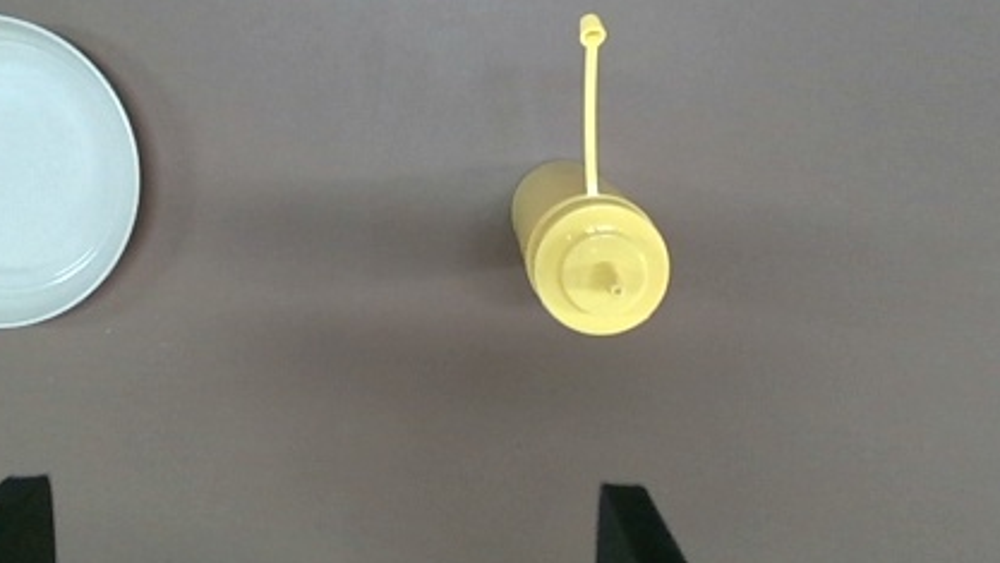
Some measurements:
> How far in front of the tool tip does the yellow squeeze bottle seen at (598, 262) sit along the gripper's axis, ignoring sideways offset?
25 centimetres
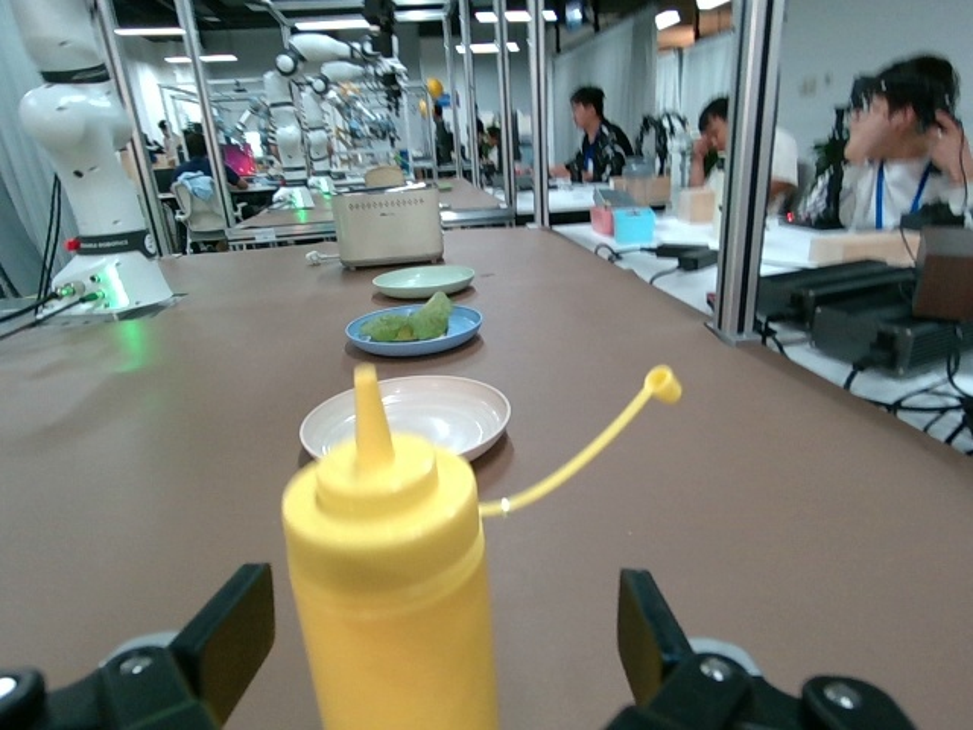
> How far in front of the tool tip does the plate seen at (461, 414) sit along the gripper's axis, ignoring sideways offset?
43 centimetres
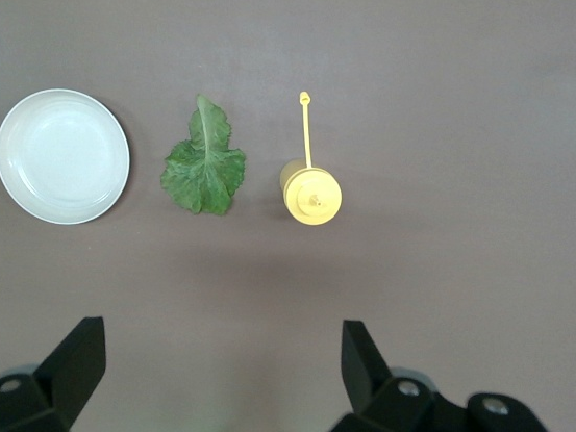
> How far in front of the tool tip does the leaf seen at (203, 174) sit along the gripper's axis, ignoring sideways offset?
44 centimetres
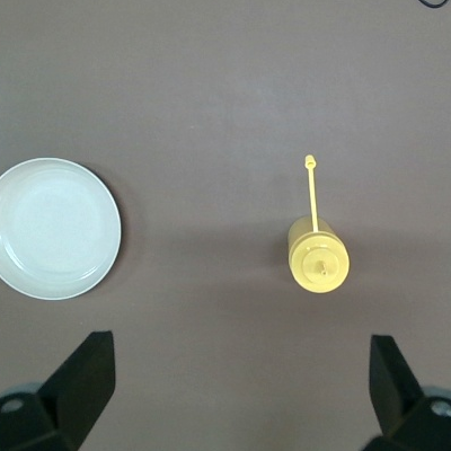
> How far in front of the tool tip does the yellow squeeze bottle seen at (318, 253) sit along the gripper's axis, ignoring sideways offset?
28 centimetres
